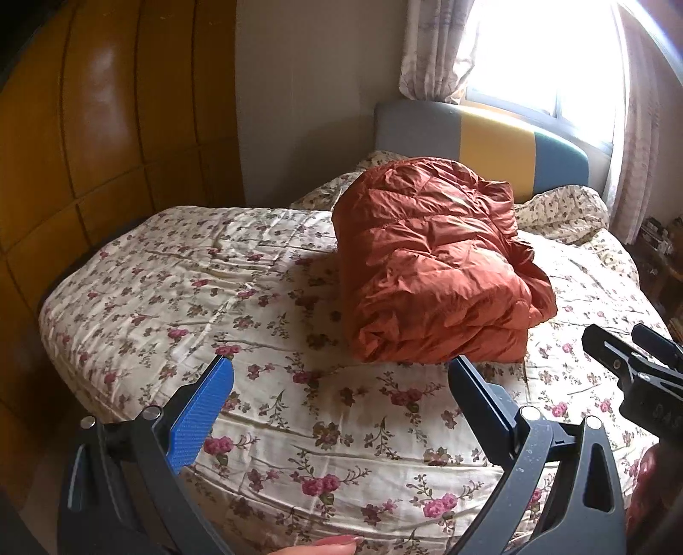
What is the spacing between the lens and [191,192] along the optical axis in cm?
123.2

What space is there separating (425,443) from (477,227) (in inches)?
9.69

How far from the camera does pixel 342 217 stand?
1.223 feet

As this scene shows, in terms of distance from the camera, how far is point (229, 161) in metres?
1.460

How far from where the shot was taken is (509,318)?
231 mm

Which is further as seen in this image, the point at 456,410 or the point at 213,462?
the point at 456,410

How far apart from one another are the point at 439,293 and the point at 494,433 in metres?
0.166

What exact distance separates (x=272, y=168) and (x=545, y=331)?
5.494ft

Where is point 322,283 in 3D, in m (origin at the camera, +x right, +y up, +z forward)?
(-0.028, 0.002, 0.390)

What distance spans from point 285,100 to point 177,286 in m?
1.379

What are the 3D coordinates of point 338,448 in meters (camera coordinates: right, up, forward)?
(-0.003, -0.143, 0.200)

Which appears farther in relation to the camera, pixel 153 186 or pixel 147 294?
pixel 153 186

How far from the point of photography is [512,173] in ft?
3.066

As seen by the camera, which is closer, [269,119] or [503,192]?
[503,192]

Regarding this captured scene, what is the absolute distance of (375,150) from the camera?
1.055 m

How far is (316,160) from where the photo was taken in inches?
57.49

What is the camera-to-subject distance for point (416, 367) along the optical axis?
27.1cm
